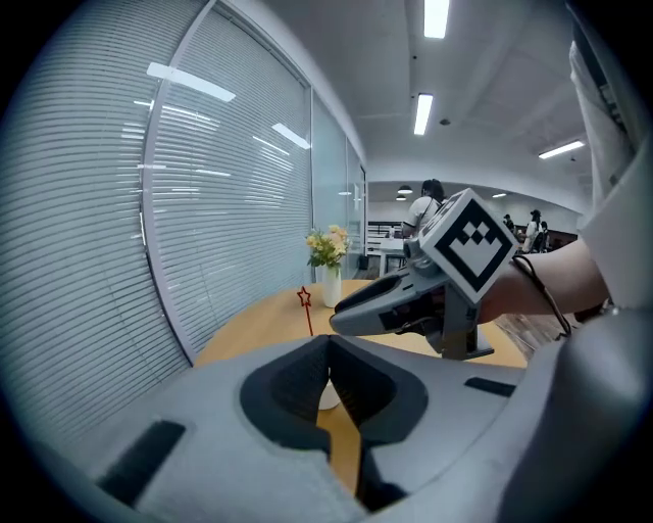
Prompt: Next: point (333, 127) or point (221, 231), which is closer to the camera?
Response: Point (221, 231)

Prompt: Camera-to-point (331, 207) range?
Response: Roughly 62.8 in

Prompt: Estimate the camera's range to point (416, 226).
Response: Roughly 41.3 in

Prompt: closer one? point (248, 193) / point (262, 234)
Response: Point (248, 193)

Prompt: 120 in: is point (341, 174) farther than that from the camera?
Response: No

